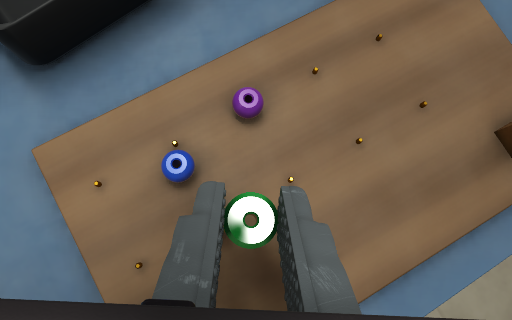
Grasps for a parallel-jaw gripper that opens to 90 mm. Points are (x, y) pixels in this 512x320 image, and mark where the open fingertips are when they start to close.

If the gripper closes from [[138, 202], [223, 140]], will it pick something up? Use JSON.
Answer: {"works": true}

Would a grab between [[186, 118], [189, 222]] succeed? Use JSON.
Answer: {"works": true}

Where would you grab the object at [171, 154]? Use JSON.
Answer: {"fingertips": [[151, 189], [208, 149]]}

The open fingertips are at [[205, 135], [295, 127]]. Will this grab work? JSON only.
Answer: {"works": false, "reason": "slips"}

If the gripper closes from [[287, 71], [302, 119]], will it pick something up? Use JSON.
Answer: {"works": false, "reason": "misses"}

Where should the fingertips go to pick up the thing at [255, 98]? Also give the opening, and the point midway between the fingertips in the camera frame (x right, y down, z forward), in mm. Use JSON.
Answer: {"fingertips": [[215, 102], [279, 111]], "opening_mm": 41, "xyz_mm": [-5, -34, 246]}

